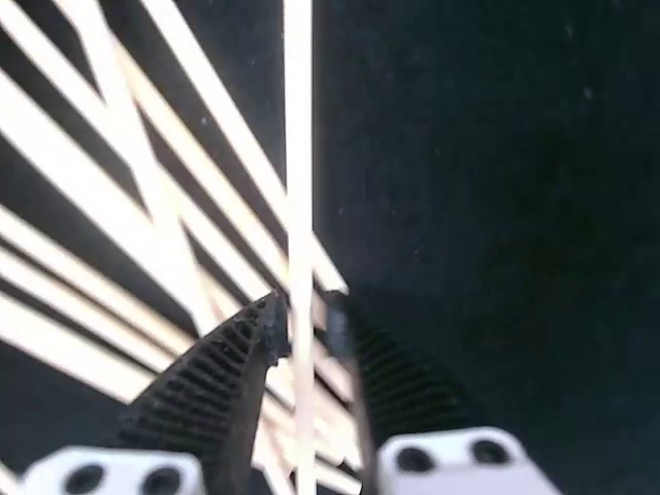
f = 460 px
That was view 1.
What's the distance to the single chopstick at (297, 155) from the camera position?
12.1 centimetres

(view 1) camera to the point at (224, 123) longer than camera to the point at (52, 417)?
Nope

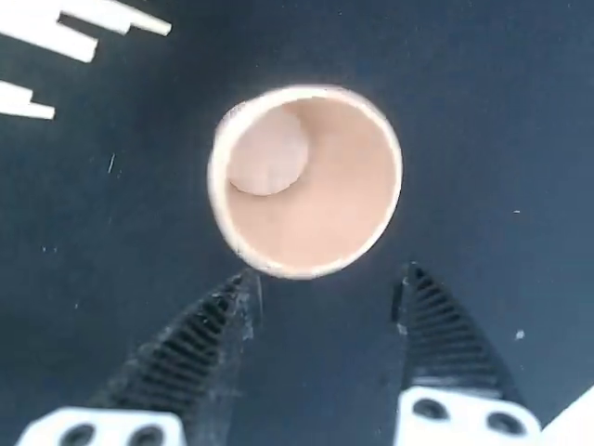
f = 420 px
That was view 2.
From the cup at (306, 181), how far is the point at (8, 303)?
18.4 centimetres

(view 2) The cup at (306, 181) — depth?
24.0 centimetres

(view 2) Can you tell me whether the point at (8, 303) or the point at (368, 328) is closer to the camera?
The point at (8, 303)

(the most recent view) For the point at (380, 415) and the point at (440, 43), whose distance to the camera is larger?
The point at (380, 415)

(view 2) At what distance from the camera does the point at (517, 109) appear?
28.9 centimetres

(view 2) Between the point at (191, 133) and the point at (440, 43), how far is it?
15.9 centimetres

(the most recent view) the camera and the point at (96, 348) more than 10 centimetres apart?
Yep

